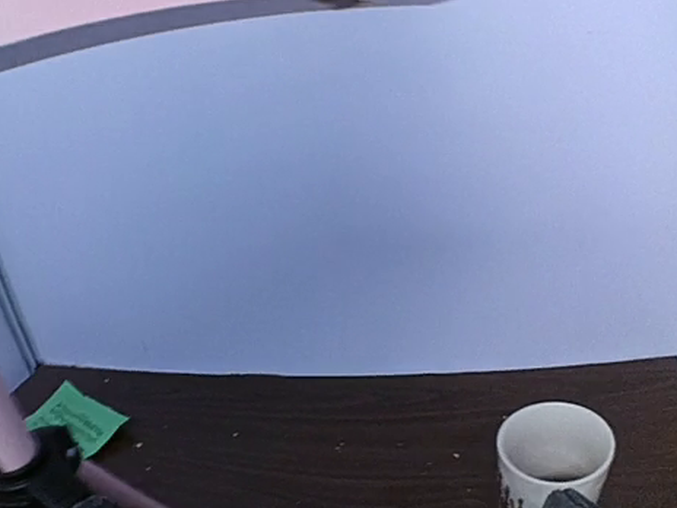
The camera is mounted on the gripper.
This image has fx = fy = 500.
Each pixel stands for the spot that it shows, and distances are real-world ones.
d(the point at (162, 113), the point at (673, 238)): 0.70 meters.
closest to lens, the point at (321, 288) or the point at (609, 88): The point at (609, 88).
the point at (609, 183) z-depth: 0.54 meters.
